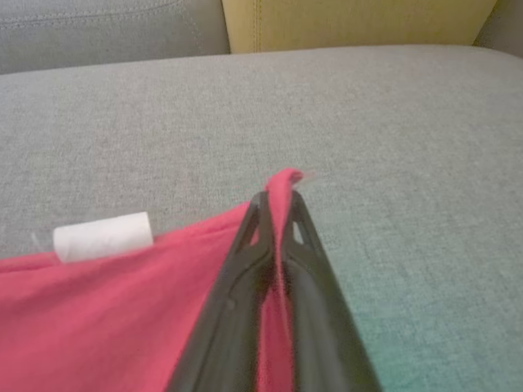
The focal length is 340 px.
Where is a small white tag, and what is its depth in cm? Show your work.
Pixel: (104, 237)
Edge pixels: (99, 220), (105, 256)
Size in the image = sqrt((105 - 99)^2 + (256 - 220)^2) = 36 px
Actual size: about 1.7 cm
Depth = focal length * actual size / size in the image = 340 * 1.7 / 36 = 16.1 cm
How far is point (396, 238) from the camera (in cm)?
16.2
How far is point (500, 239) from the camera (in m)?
0.166
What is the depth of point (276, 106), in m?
0.221
